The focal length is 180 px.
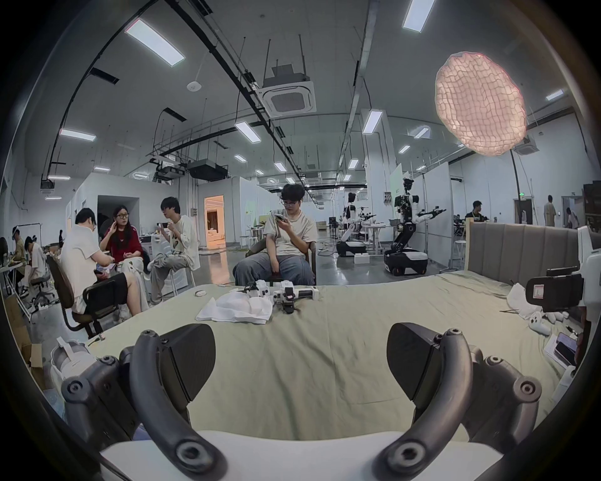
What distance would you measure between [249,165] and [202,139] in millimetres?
3391

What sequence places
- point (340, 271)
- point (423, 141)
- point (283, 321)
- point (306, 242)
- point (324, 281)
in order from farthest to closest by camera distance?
point (423, 141) > point (340, 271) > point (324, 281) > point (306, 242) > point (283, 321)

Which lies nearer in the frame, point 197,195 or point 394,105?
point 394,105

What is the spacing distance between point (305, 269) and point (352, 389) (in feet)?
2.905

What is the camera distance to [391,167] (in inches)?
210.25

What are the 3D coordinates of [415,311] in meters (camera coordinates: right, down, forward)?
(0.479, 0.297, 0.608)

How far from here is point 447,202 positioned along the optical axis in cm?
218.5

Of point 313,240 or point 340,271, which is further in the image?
point 340,271

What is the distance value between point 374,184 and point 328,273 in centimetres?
407.3

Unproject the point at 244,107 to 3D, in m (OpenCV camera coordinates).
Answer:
(-1.637, -3.892, 4.043)

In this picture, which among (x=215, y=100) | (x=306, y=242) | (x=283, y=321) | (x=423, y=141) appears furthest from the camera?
(x=423, y=141)

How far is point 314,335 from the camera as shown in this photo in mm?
552

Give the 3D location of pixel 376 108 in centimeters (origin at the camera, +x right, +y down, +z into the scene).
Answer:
(267.9, -469.9, 475.4)

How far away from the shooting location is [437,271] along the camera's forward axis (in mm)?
2341

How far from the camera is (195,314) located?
68.2 centimetres

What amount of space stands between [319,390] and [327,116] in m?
7.220

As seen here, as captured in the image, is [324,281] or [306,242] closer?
[306,242]

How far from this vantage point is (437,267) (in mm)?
2476

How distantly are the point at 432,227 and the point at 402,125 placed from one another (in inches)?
202.79

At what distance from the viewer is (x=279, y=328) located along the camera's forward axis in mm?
602

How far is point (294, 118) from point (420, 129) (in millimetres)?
5081

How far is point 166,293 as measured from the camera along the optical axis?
193.3cm

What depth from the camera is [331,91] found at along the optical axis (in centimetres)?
404.0
